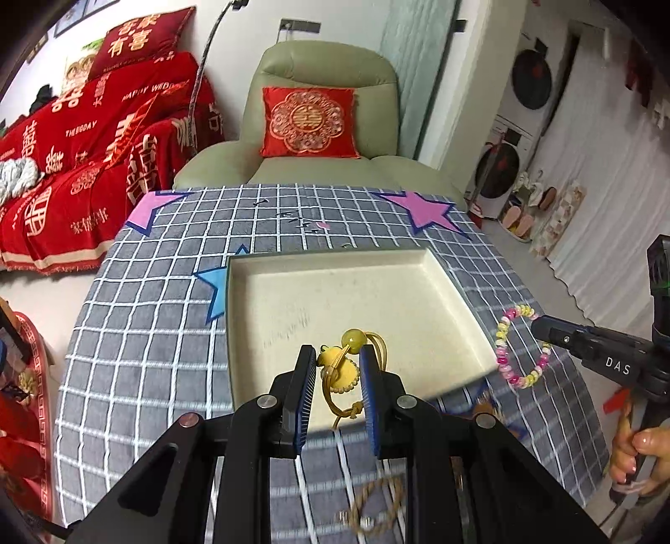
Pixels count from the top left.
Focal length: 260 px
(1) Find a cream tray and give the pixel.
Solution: (356, 293)
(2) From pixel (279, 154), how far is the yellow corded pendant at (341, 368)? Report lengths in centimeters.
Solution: Approx. 101.2 cm.
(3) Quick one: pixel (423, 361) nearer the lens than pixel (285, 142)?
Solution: Yes.
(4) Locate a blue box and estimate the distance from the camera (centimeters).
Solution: No blue box visible.
